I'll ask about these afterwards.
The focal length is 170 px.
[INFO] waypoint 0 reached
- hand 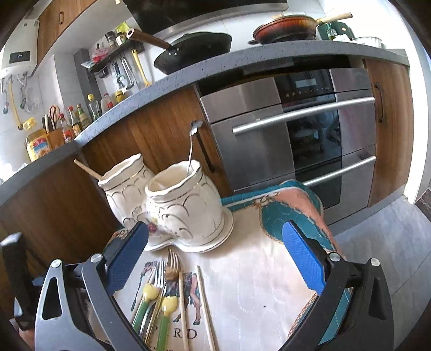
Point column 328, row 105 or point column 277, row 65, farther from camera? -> Point column 277, row 65
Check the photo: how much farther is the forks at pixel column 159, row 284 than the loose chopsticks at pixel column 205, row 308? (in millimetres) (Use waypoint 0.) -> About 50 millimeters
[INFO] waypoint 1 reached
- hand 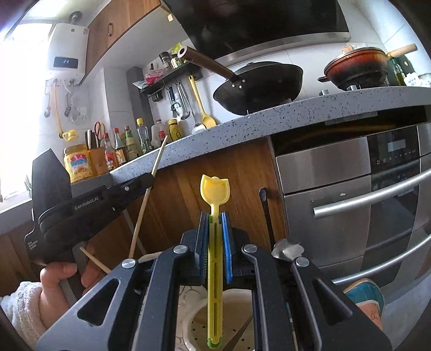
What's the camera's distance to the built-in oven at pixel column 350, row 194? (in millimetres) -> About 246 millimeters
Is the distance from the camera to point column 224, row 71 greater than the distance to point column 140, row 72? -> No
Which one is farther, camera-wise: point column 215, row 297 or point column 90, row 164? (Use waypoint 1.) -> Point column 90, row 164
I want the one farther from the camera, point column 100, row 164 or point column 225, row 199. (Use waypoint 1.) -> Point column 100, row 164
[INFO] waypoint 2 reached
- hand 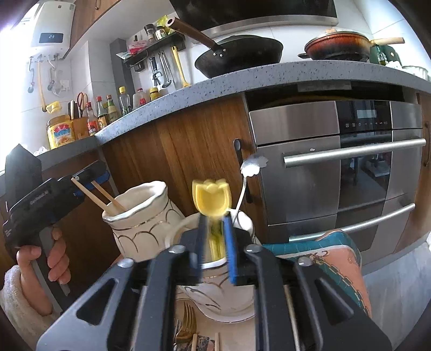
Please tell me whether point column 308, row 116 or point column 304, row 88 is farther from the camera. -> Point column 304, row 88
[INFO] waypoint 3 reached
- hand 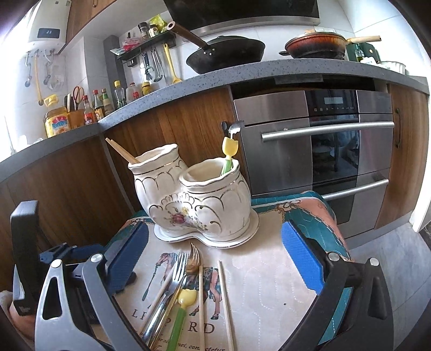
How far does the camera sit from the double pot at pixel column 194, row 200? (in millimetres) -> About 200 millimeters
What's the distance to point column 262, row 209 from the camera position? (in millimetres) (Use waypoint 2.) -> About 403 millimeters
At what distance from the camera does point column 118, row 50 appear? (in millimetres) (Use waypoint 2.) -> About 753 millimeters
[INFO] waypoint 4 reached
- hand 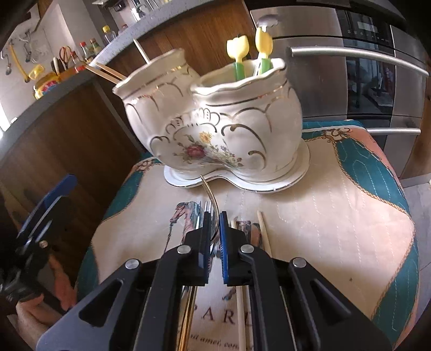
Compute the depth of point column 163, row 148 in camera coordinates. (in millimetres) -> About 154 millimeters
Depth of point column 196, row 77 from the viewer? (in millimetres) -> About 136 millimeters
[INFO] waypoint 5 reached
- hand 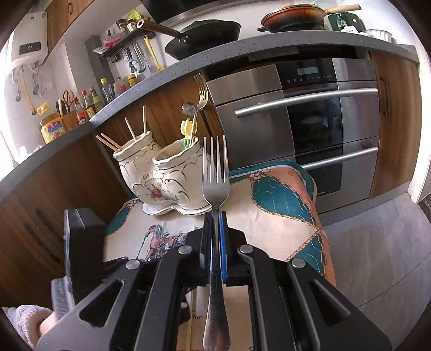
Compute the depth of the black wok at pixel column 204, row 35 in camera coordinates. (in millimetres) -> About 465 millimeters
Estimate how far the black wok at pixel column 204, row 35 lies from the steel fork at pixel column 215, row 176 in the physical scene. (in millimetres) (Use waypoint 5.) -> About 629 millimeters
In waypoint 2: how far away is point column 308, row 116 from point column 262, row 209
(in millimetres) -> About 250 millimeters
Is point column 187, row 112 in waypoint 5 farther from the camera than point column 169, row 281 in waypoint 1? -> Yes
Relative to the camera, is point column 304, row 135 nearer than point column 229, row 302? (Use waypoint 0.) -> No
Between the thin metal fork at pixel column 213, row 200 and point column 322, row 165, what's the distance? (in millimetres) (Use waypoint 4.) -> About 133 millimeters
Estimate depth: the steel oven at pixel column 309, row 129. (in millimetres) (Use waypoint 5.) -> About 438 millimeters
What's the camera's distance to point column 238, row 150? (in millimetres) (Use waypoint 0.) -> About 452 millimeters
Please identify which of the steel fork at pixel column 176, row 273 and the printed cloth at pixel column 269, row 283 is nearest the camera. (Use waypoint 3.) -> The printed cloth
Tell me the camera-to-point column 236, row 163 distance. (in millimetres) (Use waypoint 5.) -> About 540 millimeters
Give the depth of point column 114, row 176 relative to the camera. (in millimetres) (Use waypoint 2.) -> About 497 millimeters
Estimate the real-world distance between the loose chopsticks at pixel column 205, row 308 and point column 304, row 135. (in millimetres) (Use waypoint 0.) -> About 471 millimeters
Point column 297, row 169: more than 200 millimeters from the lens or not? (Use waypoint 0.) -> Yes
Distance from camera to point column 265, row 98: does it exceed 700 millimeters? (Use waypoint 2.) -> No
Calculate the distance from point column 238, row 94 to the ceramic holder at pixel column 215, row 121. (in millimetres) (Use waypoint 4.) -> About 29 millimeters
